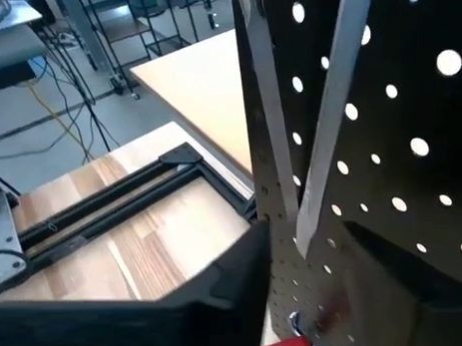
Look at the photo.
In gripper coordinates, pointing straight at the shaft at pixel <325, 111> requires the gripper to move up.
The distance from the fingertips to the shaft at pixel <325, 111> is 42 mm.
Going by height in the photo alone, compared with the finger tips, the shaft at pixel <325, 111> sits higher.
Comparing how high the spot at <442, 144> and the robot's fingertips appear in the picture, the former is higher.
